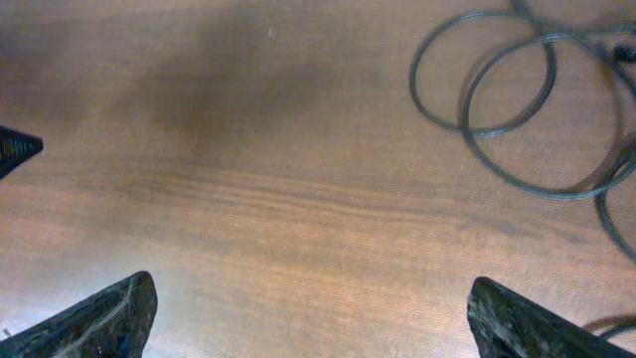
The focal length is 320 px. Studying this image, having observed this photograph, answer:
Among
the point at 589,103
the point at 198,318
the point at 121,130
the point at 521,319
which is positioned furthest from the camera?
the point at 121,130

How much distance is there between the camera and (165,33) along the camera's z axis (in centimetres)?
46.7

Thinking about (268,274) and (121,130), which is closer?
(268,274)

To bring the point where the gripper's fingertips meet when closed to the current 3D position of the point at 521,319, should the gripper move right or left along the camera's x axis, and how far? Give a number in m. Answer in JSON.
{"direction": "right", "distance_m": 0.047}

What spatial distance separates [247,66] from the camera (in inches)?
16.37

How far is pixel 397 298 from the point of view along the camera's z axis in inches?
12.27

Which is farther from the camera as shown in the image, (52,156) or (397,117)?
(52,156)

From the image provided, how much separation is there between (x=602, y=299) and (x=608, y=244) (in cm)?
4.7

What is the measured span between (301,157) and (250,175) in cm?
6.5

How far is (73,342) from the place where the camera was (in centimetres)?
6.2

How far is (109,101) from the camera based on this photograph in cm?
46.7

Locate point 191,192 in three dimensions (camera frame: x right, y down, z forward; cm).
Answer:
(-15.3, 1.8, 39.8)

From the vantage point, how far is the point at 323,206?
35.1cm

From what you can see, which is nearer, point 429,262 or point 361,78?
point 429,262

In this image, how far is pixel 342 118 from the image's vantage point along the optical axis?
1.201 ft

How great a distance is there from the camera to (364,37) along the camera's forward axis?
1.249ft

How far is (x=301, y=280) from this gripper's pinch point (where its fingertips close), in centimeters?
25.7

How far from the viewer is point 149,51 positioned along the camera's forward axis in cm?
46.8

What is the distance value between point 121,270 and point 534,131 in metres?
0.491

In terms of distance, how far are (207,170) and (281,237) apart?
129 millimetres

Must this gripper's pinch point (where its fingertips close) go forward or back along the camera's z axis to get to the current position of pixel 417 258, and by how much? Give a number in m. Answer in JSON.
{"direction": "forward", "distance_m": 0.220}

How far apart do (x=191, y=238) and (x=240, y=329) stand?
0.120 m

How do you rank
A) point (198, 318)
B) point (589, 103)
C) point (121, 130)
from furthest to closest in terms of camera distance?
1. point (121, 130)
2. point (198, 318)
3. point (589, 103)

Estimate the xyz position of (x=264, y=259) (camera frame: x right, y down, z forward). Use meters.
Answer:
(-0.056, 0.090, 0.355)

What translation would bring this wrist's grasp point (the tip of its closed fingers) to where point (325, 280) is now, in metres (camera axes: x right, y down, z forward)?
(0.011, 0.072, 0.239)

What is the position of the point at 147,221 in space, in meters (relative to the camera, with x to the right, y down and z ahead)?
(-0.212, 0.055, 0.406)

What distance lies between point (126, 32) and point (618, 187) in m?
0.638
